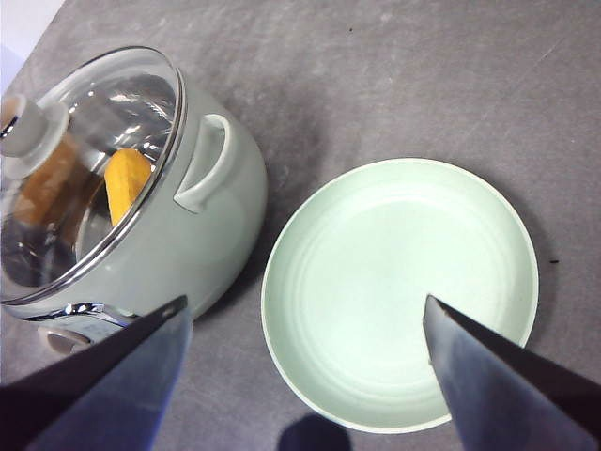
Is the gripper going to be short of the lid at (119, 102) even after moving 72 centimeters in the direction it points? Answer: no
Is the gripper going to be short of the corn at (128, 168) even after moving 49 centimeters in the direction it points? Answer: no
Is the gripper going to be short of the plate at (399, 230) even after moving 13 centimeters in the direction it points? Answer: yes
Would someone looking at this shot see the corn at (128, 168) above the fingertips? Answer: yes
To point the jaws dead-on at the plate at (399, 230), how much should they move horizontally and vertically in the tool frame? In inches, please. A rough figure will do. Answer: right by 3 inches and down by 2 inches
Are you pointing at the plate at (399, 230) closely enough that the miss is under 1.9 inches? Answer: no
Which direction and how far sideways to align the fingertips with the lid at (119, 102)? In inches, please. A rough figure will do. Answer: left by 7 inches
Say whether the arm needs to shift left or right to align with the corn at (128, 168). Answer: left
